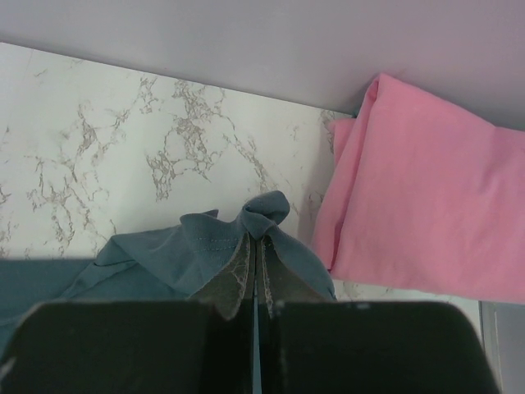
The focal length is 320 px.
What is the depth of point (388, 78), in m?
0.304
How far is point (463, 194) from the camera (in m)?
0.276
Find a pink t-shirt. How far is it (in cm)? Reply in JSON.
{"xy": [418, 205], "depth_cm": 27.7}
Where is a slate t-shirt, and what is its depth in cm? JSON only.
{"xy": [197, 238], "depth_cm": 17.4}
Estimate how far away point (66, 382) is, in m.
0.029
